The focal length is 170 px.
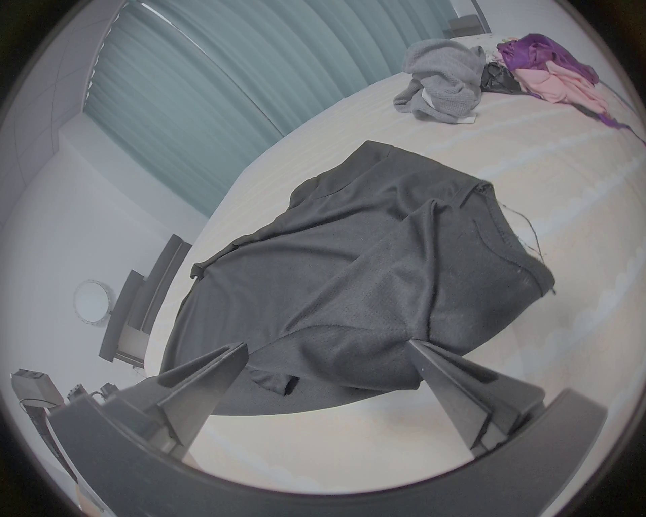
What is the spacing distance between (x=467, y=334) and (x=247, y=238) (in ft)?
1.077

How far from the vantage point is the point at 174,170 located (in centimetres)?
151.1

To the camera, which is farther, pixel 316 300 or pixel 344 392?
pixel 316 300

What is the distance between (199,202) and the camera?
1934 mm

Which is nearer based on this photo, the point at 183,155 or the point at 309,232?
the point at 309,232

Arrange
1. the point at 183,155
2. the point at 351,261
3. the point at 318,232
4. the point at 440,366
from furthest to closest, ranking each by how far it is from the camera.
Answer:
the point at 183,155
the point at 318,232
the point at 351,261
the point at 440,366

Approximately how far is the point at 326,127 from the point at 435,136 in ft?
1.511

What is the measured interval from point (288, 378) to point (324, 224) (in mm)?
165

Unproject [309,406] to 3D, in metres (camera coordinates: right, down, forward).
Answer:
(-0.010, 0.111, 0.107)

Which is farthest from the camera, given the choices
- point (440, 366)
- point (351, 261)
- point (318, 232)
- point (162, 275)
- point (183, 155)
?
point (162, 275)

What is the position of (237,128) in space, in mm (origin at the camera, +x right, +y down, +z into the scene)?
(-745, -1141, 1215)

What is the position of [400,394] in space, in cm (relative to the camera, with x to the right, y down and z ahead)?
(4.8, 8.2, 8.4)

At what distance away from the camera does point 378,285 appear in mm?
121

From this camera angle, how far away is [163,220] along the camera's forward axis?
5.416 feet

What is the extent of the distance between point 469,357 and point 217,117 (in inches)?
75.90

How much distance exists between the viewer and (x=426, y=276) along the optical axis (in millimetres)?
105

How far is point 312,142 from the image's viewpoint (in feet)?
1.563

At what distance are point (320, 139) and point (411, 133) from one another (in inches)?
12.58

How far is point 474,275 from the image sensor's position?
0.093 m

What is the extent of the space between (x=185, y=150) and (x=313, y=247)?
212.6 centimetres

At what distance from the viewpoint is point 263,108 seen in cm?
108.6

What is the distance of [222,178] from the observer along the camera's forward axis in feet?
5.407

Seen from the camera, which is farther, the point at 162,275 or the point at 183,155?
the point at 162,275
